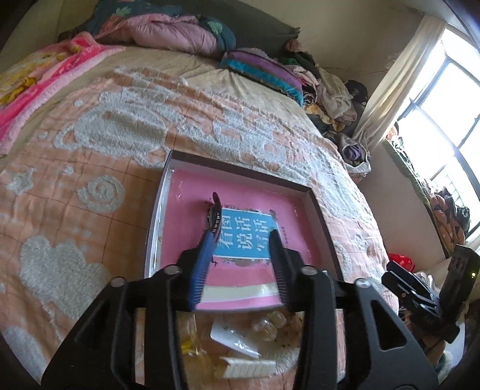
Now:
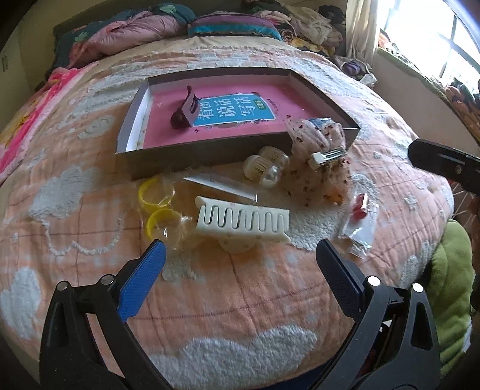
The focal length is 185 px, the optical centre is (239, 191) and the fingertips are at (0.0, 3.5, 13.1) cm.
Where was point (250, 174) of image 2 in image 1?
[256, 332]
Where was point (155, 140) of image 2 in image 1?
[172, 261]
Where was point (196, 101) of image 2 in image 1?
[219, 215]
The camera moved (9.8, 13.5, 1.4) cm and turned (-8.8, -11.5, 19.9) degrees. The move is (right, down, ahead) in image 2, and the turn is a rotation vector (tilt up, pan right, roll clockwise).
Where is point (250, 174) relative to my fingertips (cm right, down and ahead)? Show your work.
Match in image 1: (256, 332)
Lens distortion: too large to triangulate
Depth by eye ≈ 17.2 cm
Right of the camera = (x - centre x) * depth / focal length = (250 - 239) * 17.2 / 185 = 1.0 cm
Down from the camera = (y - centre y) * depth / focal length = (174 - 191) * 17.2 / 185 = -1.6 cm
Offset = (right, down, depth) - fingertips = (1.0, -1.6, 17.2) - (0.0, 3.5, 13.1) = (1.0, -5.1, 4.1) cm
Would closing now pinch that exact spot? no
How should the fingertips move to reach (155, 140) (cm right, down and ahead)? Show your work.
Match in image 1: (172, 261)
Lens distortion: too large to triangulate
Depth by eye ≈ 21.4 cm
Right of the camera ≈ -10.8 cm
Down from the camera ≈ -6.6 cm
Offset = (right, down, depth) - fingertips = (-10.8, -6.6, 21.4) - (0.0, 3.5, 13.1) = (-10.8, -10.1, 8.3) cm
Would closing now pinch that exact spot? no
